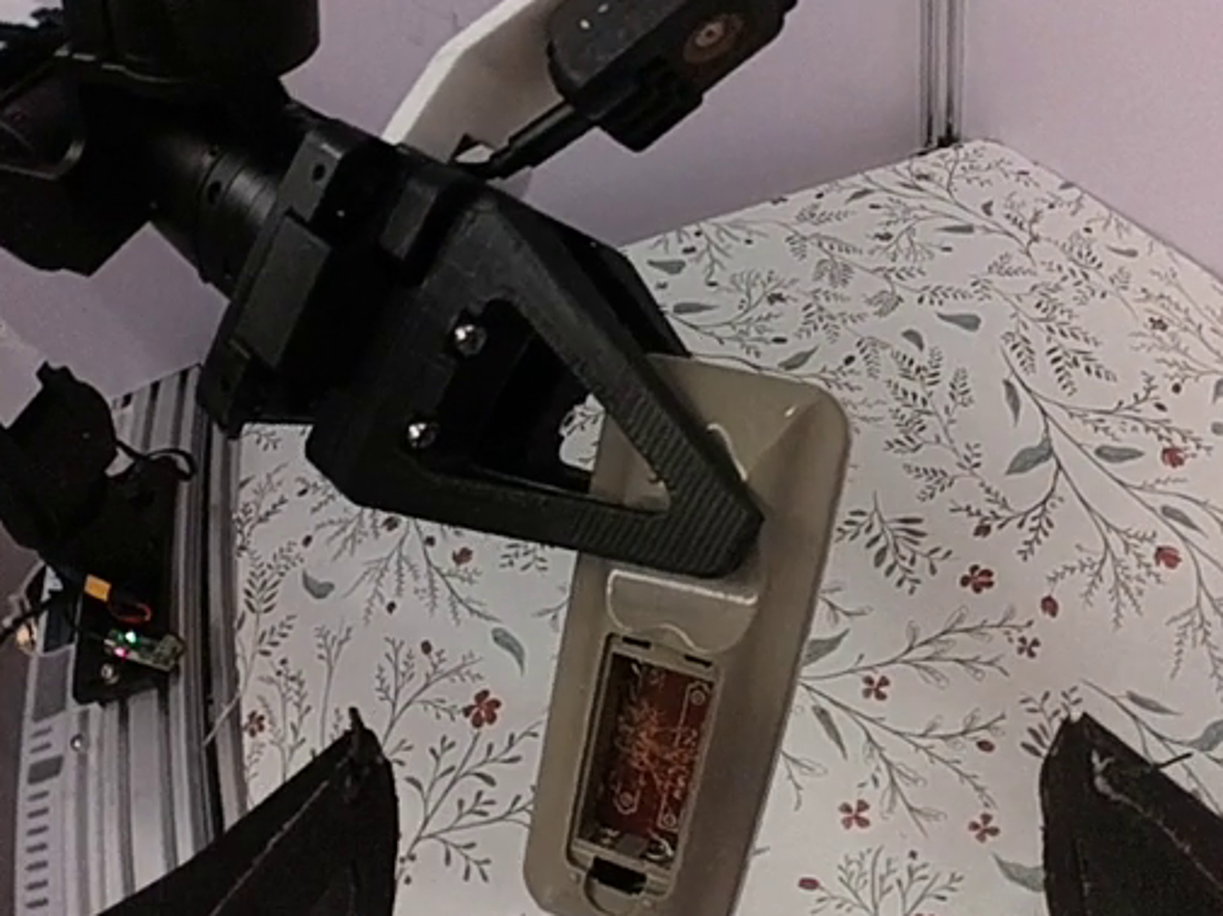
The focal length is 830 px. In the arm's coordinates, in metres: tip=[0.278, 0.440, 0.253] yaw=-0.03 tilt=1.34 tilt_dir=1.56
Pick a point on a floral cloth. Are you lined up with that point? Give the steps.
Floral cloth: pixel (1129, 512)
Spot straight below the gripper: below the picture
Gap right in the picture ~ 0.199 m
Gap up in the picture ~ 0.217 m
Picture right, in the arm's axes = (cos(yaw), sin(yaw)) = (cos(-0.03), sin(-0.03)) = (1.000, -0.030)
Picture up, in the arm's axes = (-sin(yaw), cos(yaw)) = (0.030, 1.000)
Move = gap right * picture right + gap up * picture up = 0.199 * (1.000, -0.030) + 0.217 * (0.030, 1.000) = (0.206, 0.211) m
Goal = tip + move = (0.278, 0.440) + (0.206, 0.211) = (0.484, 0.651) m
Distance to move = sqrt(0.206**2 + 0.211**2) = 0.295 m
Lined up (within 0.02 m)? 0.295 >= 0.02, so no
